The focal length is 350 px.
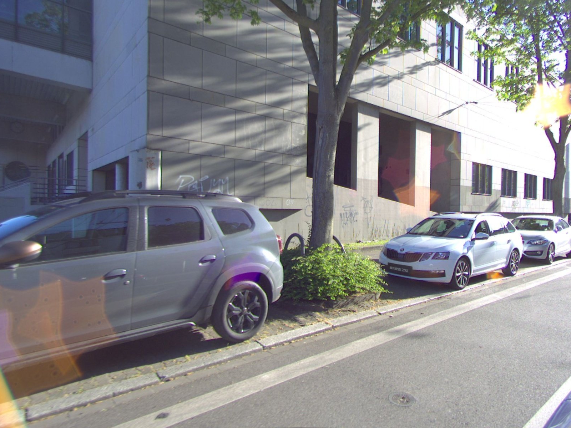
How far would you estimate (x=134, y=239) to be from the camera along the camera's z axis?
3.34 metres

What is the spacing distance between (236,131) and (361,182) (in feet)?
18.0

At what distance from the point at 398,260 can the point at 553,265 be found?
6.18 metres

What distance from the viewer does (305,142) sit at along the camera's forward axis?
66.1ft

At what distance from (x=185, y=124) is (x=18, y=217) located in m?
6.02

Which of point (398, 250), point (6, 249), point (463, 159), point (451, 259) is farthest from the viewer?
point (463, 159)

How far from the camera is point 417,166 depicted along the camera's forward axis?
15388mm

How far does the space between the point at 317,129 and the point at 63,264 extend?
4.33 meters

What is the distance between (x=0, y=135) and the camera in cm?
2458

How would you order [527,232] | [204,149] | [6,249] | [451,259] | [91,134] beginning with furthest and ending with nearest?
[91,134]
[527,232]
[204,149]
[451,259]
[6,249]

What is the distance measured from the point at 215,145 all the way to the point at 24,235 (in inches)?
267

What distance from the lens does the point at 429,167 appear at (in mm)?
19268

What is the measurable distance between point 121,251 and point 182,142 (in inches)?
237

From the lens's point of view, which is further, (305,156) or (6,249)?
(305,156)

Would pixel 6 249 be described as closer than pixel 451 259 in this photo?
Yes

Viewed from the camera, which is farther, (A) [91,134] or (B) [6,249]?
(A) [91,134]

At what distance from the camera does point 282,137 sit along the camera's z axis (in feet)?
35.0

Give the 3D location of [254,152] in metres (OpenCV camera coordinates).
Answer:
(-0.87, -1.67, 10.07)

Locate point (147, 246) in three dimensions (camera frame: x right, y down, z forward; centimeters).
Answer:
(-129, 30, 340)

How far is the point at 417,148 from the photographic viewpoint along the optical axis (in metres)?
15.4

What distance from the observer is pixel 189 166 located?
8.94m

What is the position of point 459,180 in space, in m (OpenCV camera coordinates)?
(8.89, -1.66, 17.70)

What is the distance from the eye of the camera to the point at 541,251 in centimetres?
1022
